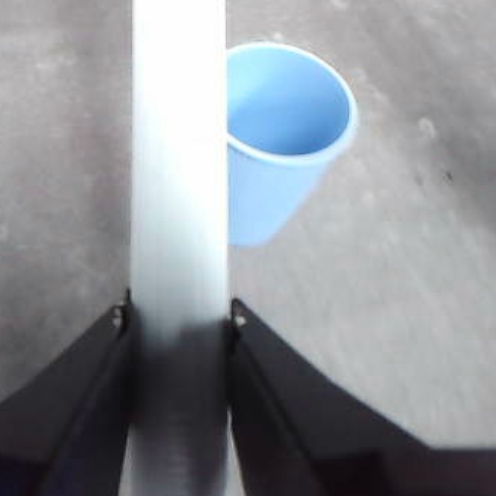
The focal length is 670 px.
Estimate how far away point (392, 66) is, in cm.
53.7
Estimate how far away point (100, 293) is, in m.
0.40
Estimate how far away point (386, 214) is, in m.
0.45
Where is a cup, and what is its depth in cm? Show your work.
Position in the image: (291, 107)
Edges: (292, 46), (292, 213)
Apparent size = 213 − 46 = 167 px
True size ≈ 9.4 cm
Distance from the camera = focal length × true size / apparent size = 670 × 9.4 / 167 = 37.7 cm
